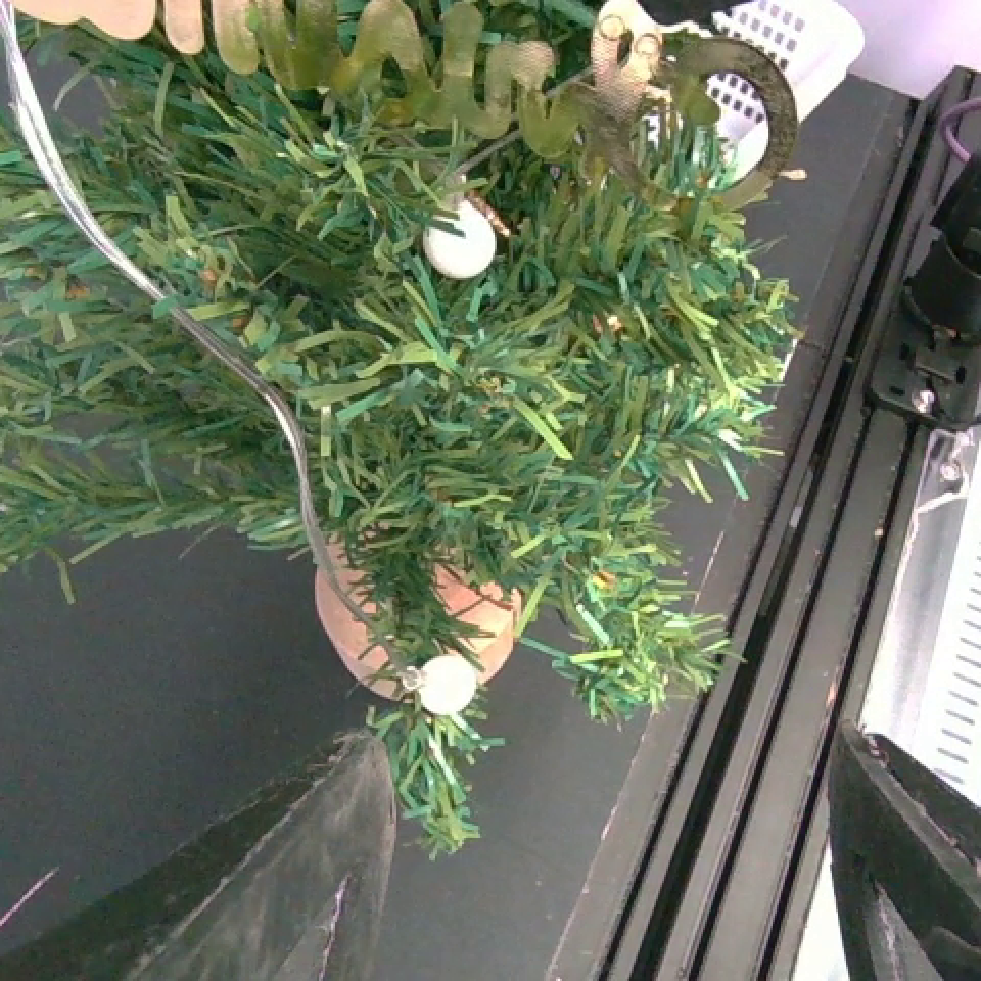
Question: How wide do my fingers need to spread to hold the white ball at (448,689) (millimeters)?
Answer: It's about 14 millimeters across.

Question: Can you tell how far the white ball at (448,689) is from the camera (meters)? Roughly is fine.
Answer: Somewhere near 0.21 meters.

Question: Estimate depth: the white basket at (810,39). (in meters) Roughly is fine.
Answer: Roughly 0.56 meters.

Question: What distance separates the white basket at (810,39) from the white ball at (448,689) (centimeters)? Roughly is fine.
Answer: Roughly 54 centimeters.

